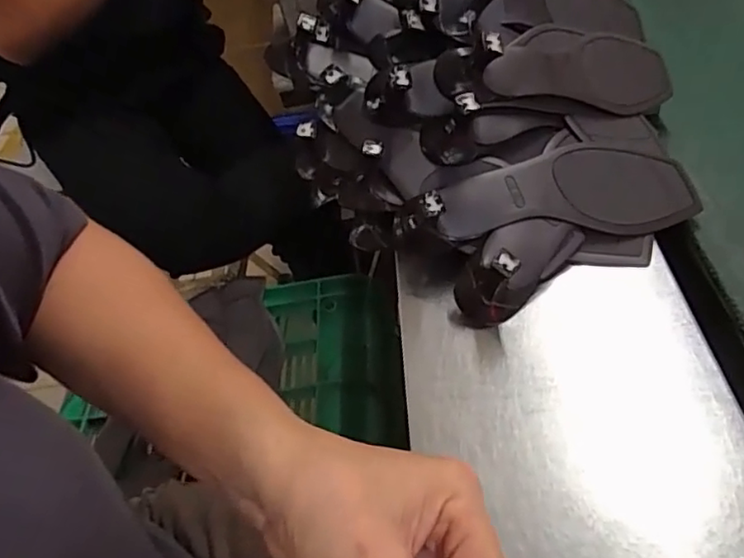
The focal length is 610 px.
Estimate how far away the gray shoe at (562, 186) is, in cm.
46.9
